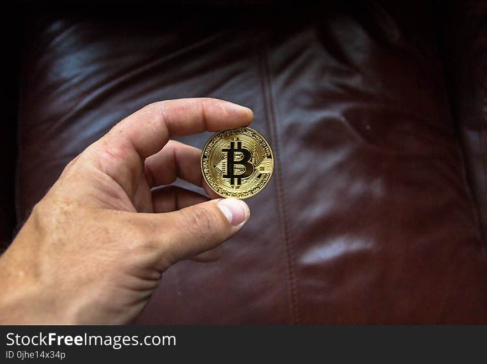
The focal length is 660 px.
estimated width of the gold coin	4 centimeters
